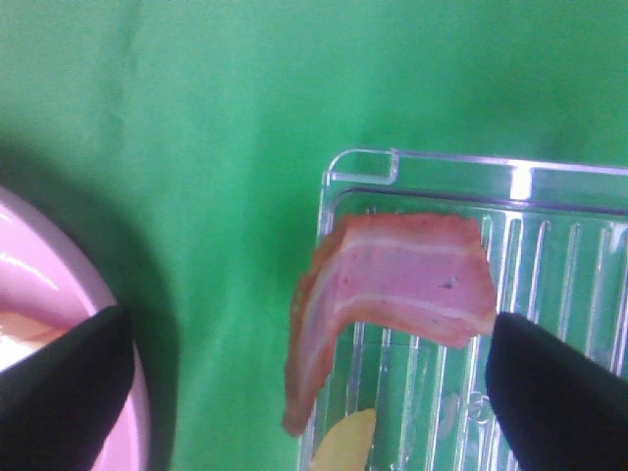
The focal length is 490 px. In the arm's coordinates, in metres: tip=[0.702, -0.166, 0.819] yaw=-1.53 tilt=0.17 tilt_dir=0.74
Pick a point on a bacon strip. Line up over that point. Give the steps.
Bacon strip: at (393, 285)
Spot straight below the gripper: (320, 312)
Gap right in the picture ≈ 0.026 m
Gap up in the picture ≈ -0.010 m, ignoring height (the point only appears above the landing spot because of the viewpoint)
Picture right, in the arm's axes = (cos(yaw), sin(yaw)) = (cos(-1.53), sin(-1.53)) = (0.041, -0.999)
Picture up, in the arm's axes = (-sin(yaw), cos(yaw)) = (0.999, 0.041)
Move = gap right × picture right + gap up × picture up = 0.026 × (0.041, -0.999) + (-0.010) × (0.999, 0.041) = (-0.009, -0.026) m
New position = tip + move = (0.702, -0.166) + (-0.009, -0.026) = (0.693, -0.192) m
Distance to move = √((-0.009)² + (-0.026)²) = 0.028 m
Lined up to begin with (within 0.02 m)? 0.028 ≥ 0.02, so no
